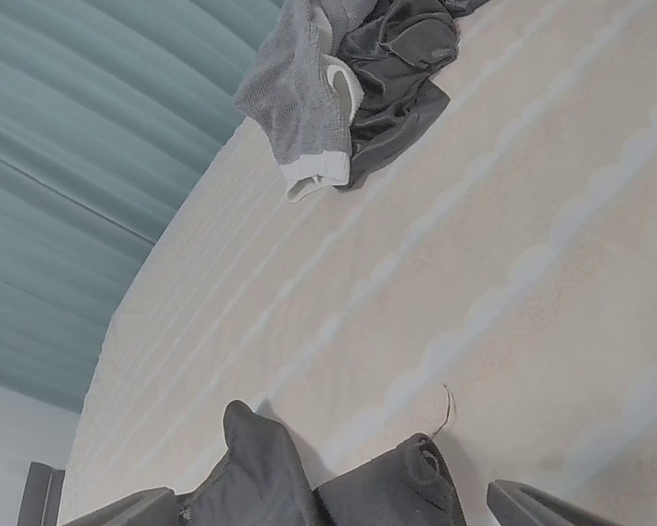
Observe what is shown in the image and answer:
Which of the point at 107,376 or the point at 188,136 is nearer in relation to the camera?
the point at 107,376

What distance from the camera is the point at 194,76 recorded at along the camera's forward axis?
1321 mm

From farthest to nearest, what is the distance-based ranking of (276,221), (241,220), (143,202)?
(143,202)
(241,220)
(276,221)

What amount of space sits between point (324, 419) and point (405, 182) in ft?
0.58

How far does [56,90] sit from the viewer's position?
1.15 meters

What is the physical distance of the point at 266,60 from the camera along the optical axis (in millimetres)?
358

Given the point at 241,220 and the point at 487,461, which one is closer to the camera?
the point at 487,461

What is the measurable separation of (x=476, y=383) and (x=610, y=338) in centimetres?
5.8

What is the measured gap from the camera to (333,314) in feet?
0.77

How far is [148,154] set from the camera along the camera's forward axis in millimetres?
1426

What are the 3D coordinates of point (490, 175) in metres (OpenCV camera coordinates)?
(0.097, -0.055, 0.195)

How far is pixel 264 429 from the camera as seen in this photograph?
0.21 m

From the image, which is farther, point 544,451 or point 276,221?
point 276,221

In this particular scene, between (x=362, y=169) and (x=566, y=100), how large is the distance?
163 millimetres

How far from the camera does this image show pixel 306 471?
17.4 centimetres

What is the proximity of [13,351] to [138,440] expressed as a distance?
2162 mm

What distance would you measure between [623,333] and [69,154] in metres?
1.83

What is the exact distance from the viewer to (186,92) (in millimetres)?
1346

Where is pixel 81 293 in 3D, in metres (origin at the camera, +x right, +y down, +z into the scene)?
(-1.382, 0.128, 1.643)

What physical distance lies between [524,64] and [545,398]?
0.791ft

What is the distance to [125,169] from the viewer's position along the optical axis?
4.664ft

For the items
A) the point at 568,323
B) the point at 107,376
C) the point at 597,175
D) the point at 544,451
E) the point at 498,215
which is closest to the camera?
the point at 544,451

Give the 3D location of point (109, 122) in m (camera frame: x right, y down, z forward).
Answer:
(-0.936, -0.642, 1.298)
